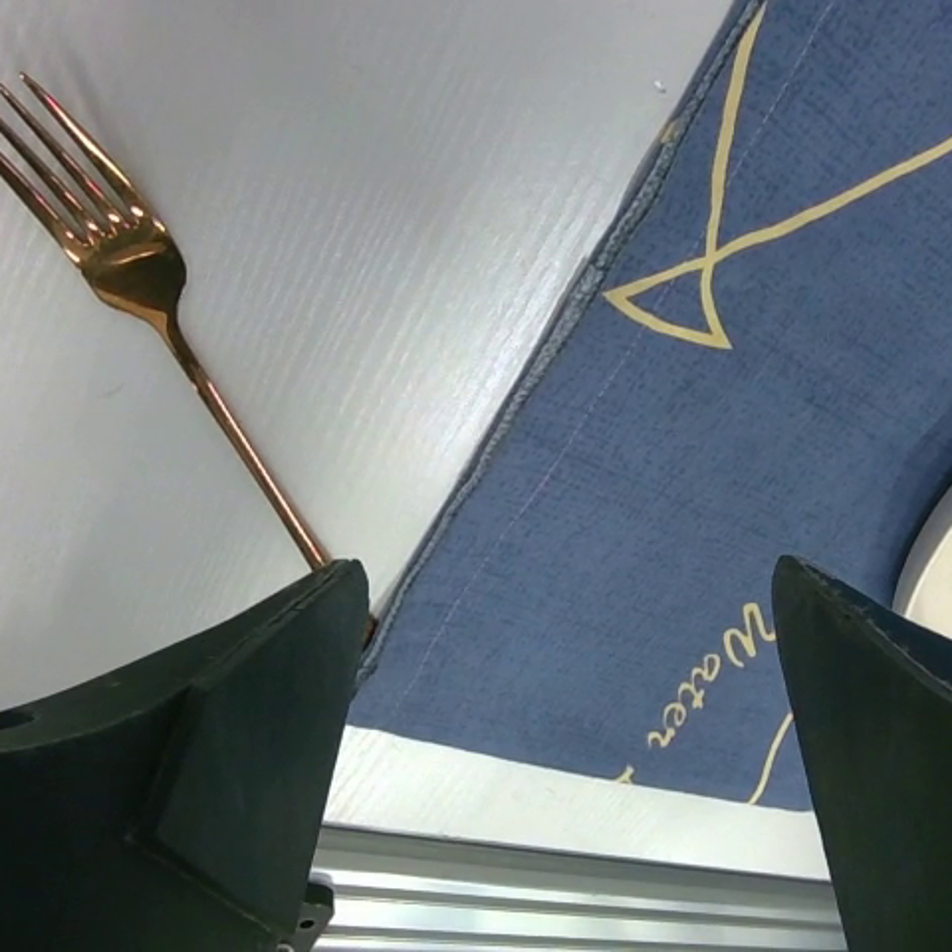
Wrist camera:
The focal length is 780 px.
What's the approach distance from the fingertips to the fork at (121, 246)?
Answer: Approx. 83 millimetres.
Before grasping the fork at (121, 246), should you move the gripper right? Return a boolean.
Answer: False
